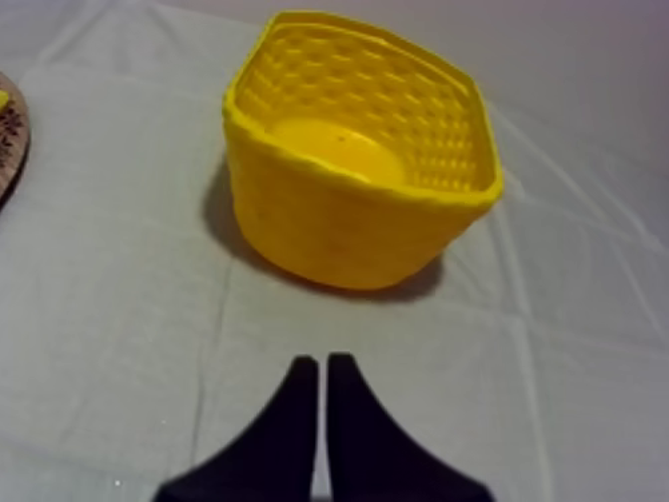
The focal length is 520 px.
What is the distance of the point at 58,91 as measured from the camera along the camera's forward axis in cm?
39.5

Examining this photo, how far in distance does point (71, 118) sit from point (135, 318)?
7.97 inches

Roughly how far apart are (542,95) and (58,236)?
0.600m

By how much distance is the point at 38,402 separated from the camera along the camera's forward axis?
230 mm

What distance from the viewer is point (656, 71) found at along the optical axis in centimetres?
59.5

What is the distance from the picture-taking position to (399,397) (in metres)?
0.305

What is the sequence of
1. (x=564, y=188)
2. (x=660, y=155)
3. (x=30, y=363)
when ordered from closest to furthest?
(x=30, y=363) → (x=564, y=188) → (x=660, y=155)

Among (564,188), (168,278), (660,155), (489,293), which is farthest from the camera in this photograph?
(660,155)

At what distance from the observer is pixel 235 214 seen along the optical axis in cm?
36.4

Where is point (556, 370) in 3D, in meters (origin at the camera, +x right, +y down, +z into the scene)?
(0.167, 0.090, 0.359)

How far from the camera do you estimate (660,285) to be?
1.607 ft

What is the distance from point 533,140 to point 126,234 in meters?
0.489

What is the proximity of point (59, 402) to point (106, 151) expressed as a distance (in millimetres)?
205

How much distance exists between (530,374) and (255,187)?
23.1 centimetres

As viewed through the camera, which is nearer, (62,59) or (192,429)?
(192,429)

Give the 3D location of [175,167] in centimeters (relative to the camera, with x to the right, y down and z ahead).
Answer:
(-12.0, -6.3, 37.7)

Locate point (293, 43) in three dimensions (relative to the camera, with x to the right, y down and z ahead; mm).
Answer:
(-34, -170, 401)

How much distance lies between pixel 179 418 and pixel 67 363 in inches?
2.73

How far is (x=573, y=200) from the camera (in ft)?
1.759

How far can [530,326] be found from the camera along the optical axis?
1.248 feet

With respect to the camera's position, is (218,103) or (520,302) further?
(218,103)

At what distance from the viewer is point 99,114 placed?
390 mm

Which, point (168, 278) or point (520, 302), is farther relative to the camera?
point (520, 302)
